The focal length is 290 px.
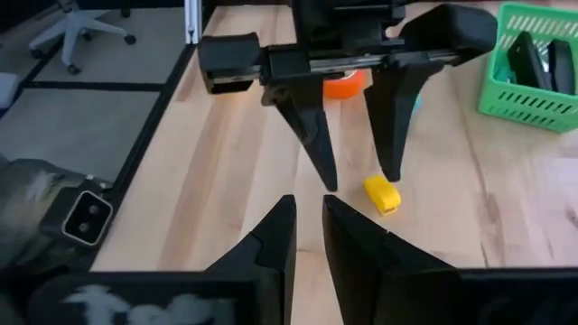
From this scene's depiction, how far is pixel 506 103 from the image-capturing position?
0.310 m

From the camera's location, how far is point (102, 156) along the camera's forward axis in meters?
1.451

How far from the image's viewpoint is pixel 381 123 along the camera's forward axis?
20.7 cm

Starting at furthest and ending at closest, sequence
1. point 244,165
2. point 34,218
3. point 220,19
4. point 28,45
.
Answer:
point 28,45 → point 34,218 → point 220,19 → point 244,165

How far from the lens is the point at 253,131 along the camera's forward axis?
1.180ft

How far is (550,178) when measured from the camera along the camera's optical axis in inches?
11.37

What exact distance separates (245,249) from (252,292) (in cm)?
3.1

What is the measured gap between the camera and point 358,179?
310 mm

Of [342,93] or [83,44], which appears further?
[83,44]

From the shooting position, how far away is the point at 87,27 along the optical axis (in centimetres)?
202.4

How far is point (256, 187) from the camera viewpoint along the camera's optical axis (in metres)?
0.316

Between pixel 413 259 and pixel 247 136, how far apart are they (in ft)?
1.009

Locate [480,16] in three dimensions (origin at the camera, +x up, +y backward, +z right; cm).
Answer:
(8.9, -18.0, 12.0)

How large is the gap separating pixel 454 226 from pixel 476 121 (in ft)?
0.455

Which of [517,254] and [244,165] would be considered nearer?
[517,254]

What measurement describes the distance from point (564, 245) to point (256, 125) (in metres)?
0.325

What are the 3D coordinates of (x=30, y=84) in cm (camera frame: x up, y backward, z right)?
(48.3, -185.9, -165.1)

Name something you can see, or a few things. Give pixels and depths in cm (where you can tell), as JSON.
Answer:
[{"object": "red tape roll", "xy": [346, 85]}, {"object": "small yellow staple remover", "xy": [382, 195], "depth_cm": 27.6}]
